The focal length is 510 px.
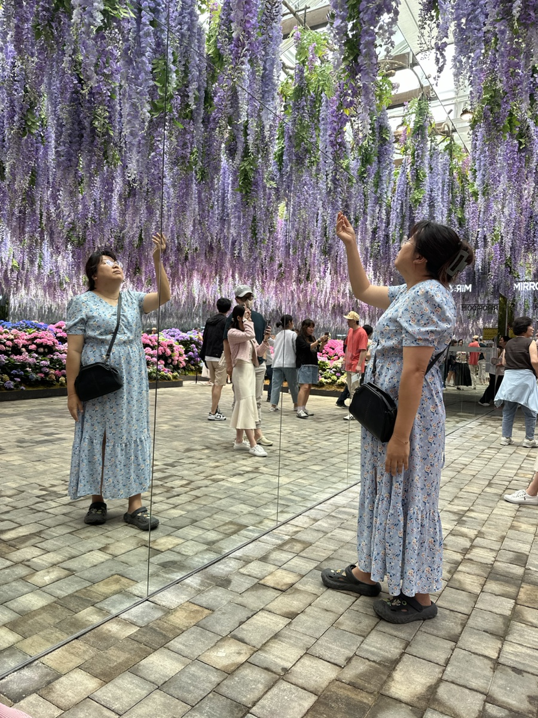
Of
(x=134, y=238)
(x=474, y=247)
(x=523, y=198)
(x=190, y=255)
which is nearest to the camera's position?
(x=134, y=238)

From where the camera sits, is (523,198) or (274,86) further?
(523,198)

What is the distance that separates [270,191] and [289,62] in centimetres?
133

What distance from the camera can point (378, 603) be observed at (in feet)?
6.40

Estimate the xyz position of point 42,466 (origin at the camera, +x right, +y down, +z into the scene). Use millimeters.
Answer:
(-1086, 518, 2455)

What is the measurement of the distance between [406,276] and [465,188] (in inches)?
216

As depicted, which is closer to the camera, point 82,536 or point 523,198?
point 82,536

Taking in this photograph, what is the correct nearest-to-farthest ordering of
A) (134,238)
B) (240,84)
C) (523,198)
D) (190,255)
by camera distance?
1. (134,238)
2. (190,255)
3. (240,84)
4. (523,198)

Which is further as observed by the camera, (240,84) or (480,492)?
(480,492)

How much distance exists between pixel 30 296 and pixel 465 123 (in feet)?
18.7

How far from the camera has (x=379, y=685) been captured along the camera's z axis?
1.51 m

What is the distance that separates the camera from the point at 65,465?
234cm

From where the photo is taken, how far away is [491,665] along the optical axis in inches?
64.8

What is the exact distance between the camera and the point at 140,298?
6.89 ft

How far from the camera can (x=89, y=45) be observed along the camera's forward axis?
6.51 ft

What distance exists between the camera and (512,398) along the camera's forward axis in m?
5.31

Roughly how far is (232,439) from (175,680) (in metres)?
1.65

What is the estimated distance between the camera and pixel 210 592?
6.71ft

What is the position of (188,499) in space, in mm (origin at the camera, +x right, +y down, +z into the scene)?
(-395, 688, 2512)

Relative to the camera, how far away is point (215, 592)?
2041 millimetres

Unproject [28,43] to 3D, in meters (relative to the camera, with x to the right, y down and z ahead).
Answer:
(-0.87, -1.14, 1.86)

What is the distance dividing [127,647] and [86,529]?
0.72m

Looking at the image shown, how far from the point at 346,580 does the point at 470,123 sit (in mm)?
4209
